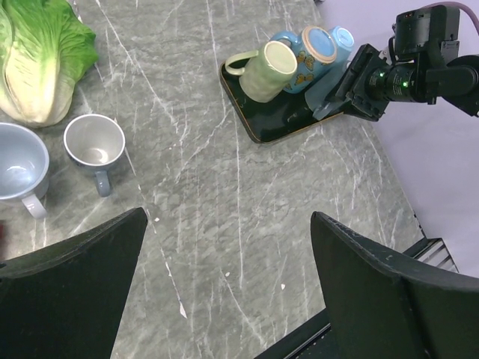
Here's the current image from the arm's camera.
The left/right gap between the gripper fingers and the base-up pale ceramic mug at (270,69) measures 0.057 m right.
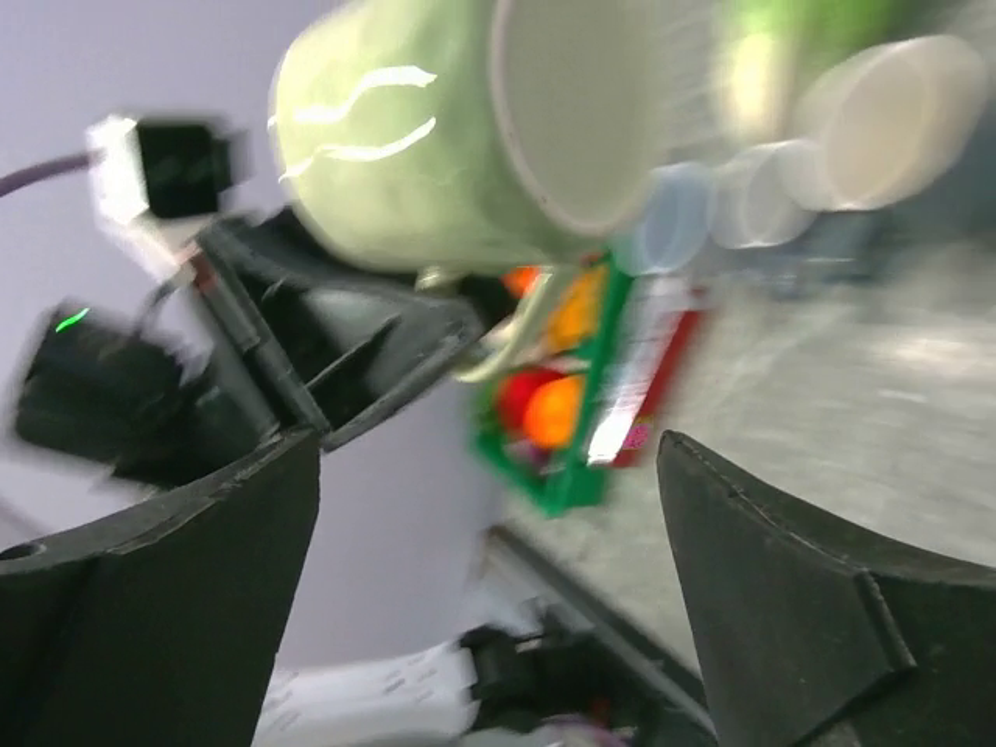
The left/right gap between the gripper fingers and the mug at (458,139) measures 0.007 m left.
